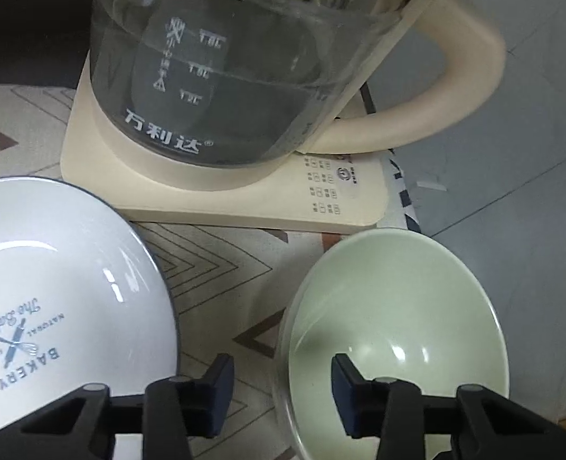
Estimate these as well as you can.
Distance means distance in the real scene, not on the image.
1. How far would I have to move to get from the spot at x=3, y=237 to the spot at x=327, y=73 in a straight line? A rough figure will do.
0.18 m
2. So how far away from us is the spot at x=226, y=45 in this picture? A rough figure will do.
0.13 m
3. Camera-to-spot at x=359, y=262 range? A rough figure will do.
0.20 m
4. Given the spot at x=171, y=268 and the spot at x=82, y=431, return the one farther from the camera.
the spot at x=171, y=268
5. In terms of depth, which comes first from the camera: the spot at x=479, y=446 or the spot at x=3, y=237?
the spot at x=479, y=446
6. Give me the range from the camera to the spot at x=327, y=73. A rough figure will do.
0.16 m
